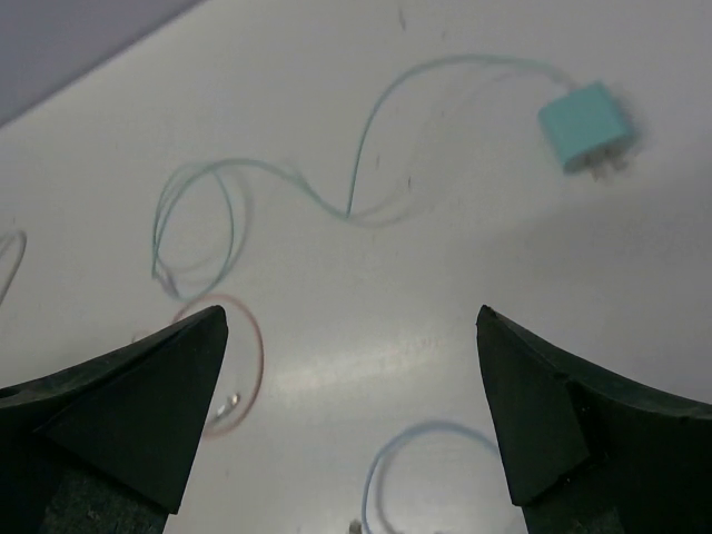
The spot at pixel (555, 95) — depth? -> 0.309m
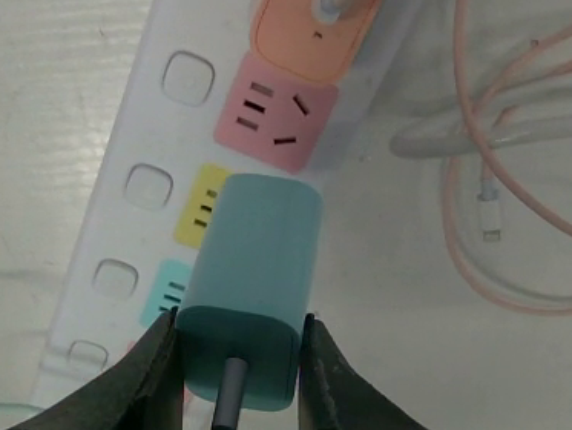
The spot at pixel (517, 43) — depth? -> 0.229m
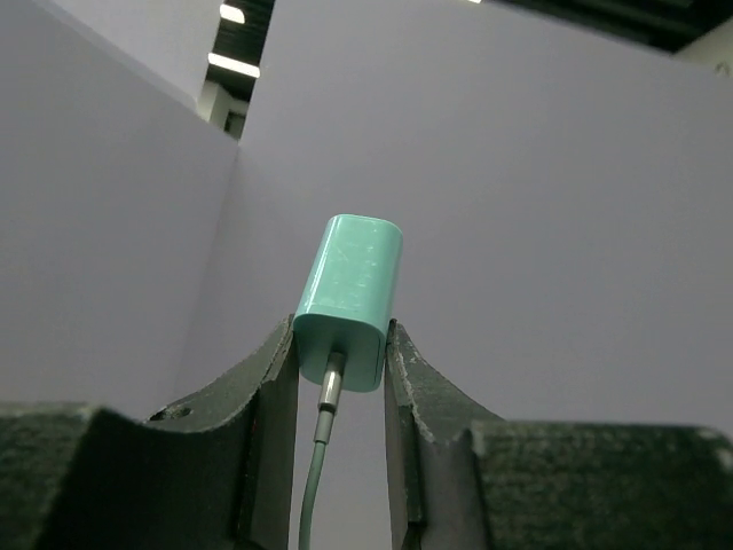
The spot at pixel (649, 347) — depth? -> 0.791m
